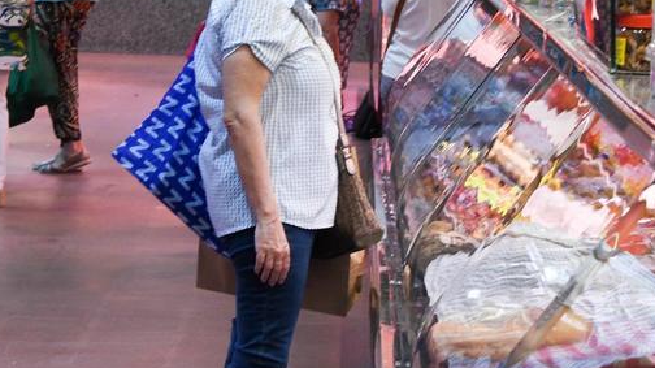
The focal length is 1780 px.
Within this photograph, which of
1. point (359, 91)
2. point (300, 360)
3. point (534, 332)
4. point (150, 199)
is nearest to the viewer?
point (534, 332)

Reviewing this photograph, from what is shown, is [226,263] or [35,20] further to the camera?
[35,20]

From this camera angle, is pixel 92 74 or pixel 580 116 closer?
pixel 580 116

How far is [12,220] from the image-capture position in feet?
27.4

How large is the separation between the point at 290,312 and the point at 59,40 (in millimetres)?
5895

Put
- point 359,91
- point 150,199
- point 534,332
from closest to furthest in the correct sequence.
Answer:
1. point 534,332
2. point 150,199
3. point 359,91

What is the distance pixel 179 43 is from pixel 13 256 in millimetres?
7809

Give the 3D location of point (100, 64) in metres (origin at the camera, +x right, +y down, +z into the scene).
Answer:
(-1.83, -0.96, 14.40)

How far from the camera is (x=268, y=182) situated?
3891mm

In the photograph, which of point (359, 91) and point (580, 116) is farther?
point (359, 91)

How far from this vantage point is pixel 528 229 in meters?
3.70

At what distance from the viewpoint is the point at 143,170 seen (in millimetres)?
4087

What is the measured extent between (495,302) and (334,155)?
0.72m

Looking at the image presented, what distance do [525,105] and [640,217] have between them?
1191 mm

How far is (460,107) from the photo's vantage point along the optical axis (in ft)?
17.2

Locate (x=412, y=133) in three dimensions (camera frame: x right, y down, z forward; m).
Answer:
(0.27, -0.16, 5.67)

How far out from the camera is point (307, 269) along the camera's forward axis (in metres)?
4.10

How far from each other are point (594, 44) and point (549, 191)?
0.32 m

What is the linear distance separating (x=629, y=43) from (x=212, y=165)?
3.42 ft

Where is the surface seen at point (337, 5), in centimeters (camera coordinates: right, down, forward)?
(5, -87, 872)

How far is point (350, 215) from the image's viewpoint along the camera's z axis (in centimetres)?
411

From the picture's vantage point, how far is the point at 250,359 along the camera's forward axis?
13.3 feet

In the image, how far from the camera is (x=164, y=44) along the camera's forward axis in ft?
50.0
